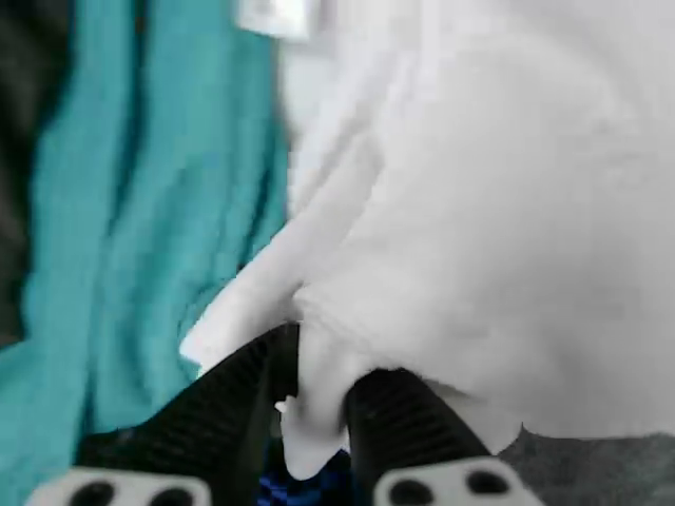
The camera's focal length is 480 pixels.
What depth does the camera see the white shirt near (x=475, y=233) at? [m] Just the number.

0.133

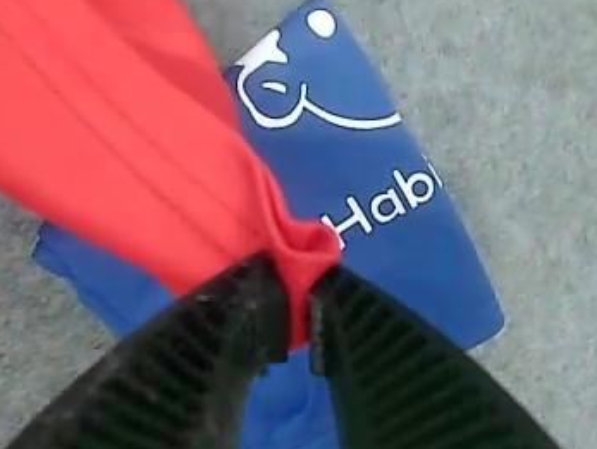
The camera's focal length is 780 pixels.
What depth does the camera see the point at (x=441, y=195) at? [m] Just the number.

0.327

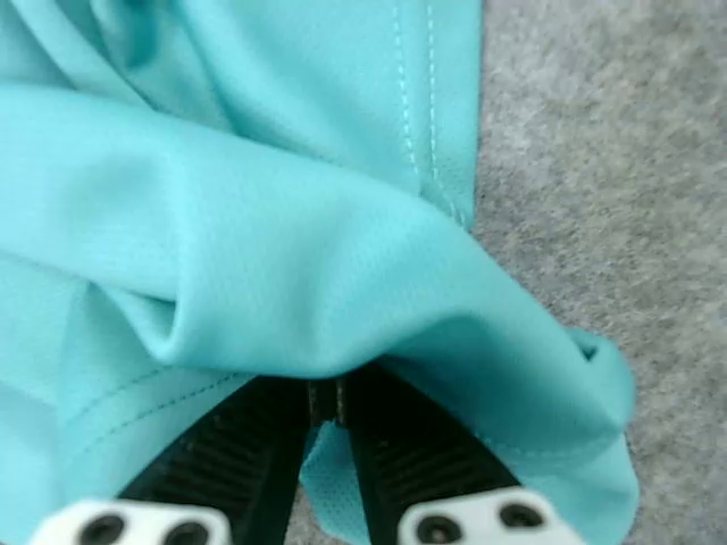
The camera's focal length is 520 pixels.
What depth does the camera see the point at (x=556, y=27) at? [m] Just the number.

0.101

